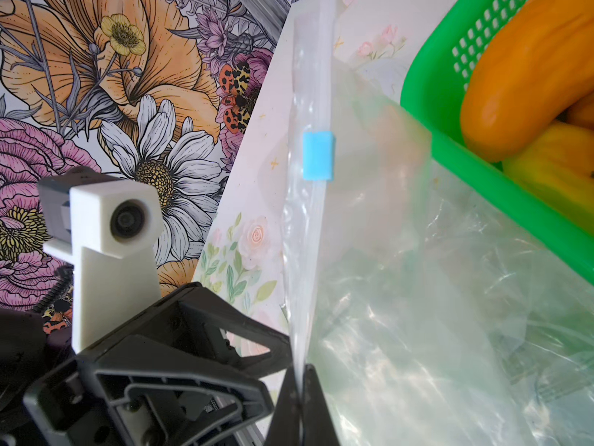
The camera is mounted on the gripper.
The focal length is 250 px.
Q: What's the depth to the surface at x=472, y=34? Tell me briefly.
A: Roughly 21.0 centimeters from the viewpoint.
Q: From this vantage point, how far off is the surface at x=198, y=309? Tell me briefly.
A: About 14.9 centimeters from the camera.
Q: Work out how far the surface at x=259, y=140 is from the camera's viewpoint. Tell me briefly.
A: Looks like 52.5 centimeters.
Q: In three-dimensional space, how far apart are the surface at x=129, y=247 and the surface at x=472, y=34? Tell me briefly.
A: I'd say 29.1 centimeters.
Q: Does the surface at x=129, y=247 lie beyond 30 centimeters of the camera?
A: no
